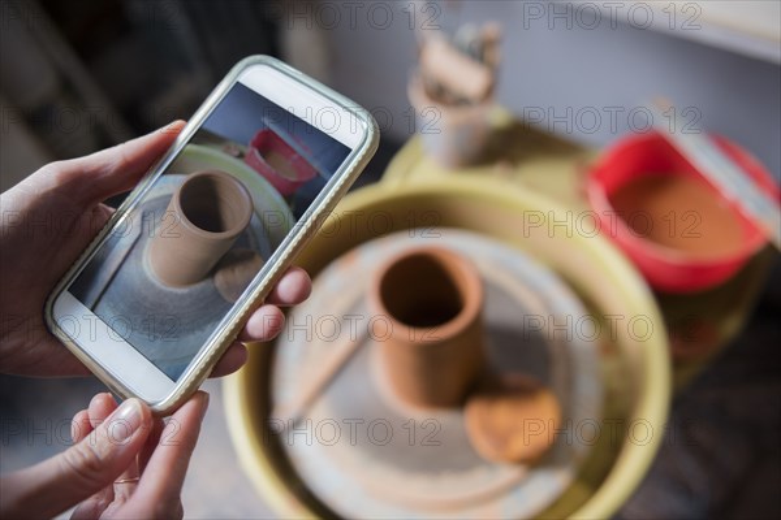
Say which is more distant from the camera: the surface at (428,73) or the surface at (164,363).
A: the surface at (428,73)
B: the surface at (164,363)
A
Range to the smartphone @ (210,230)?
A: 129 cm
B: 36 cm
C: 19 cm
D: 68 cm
B
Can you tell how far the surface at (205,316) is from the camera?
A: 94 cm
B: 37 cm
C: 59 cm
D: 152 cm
B
